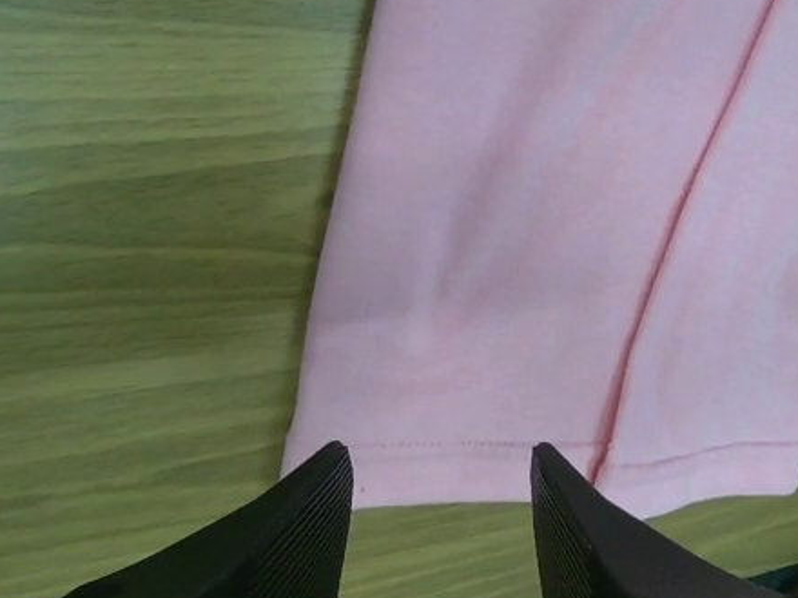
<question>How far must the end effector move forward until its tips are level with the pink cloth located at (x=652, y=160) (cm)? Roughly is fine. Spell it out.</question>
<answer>eight centimetres</answer>
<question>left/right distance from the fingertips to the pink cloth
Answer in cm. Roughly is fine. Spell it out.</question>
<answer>right six centimetres</answer>
